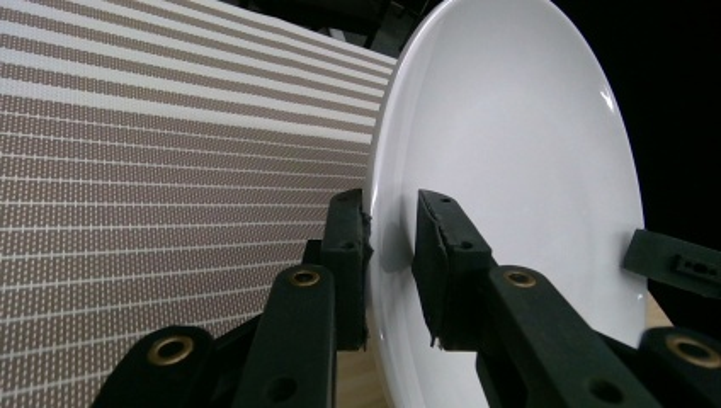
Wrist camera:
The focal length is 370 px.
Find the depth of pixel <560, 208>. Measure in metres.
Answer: It's 0.191 m away.
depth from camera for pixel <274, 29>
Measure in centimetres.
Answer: About 33.7 cm.
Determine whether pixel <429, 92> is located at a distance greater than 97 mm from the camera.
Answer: yes
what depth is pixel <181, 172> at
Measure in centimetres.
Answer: The camera is 20.5 cm from pixel <181, 172>.
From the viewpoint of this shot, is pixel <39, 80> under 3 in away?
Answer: no
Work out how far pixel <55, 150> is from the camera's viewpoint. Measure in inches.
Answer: Its depth is about 7.0 in.
